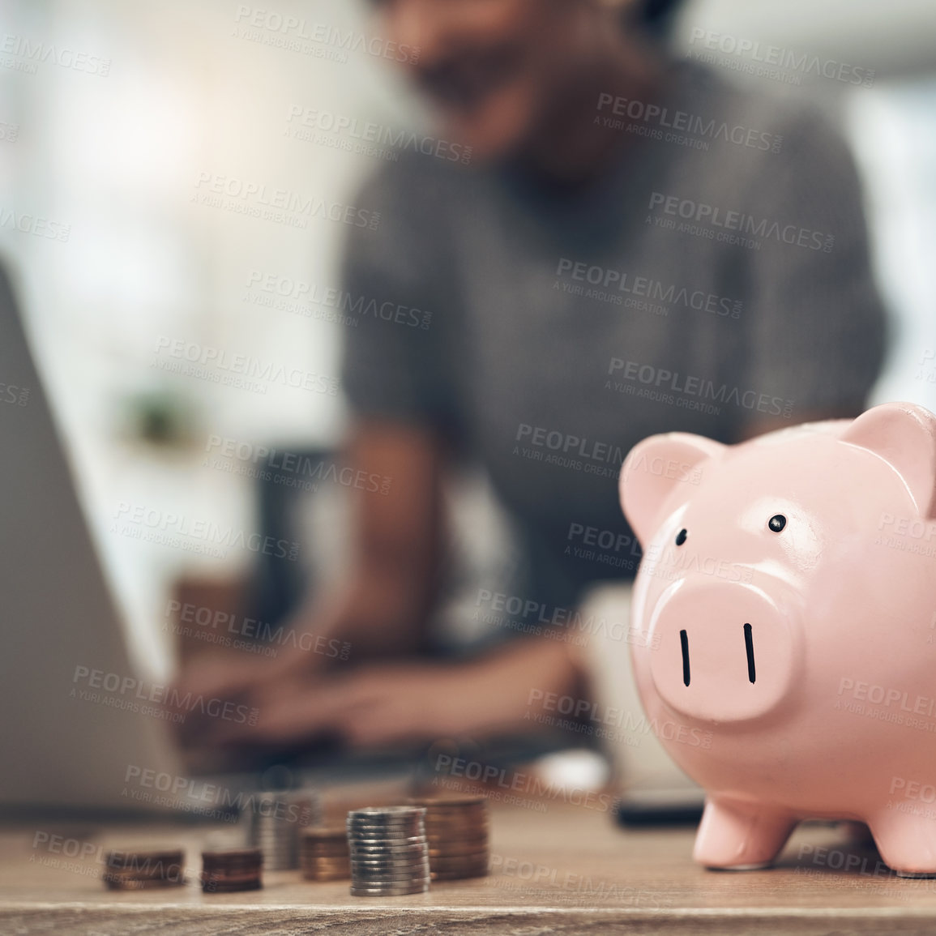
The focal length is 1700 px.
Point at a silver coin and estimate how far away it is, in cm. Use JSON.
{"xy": [388, 839], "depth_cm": 51.4}
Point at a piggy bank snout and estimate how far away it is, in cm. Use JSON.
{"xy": [722, 651], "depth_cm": 51.7}
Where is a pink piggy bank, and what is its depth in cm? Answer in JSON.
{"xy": [882, 634], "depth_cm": 51.2}
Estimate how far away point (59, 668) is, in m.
0.666
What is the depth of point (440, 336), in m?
1.175
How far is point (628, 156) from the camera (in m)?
1.074
